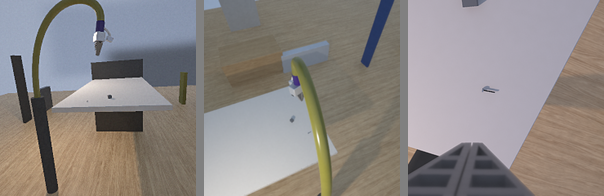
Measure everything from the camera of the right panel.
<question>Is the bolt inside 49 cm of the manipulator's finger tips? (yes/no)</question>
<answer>Yes.</answer>
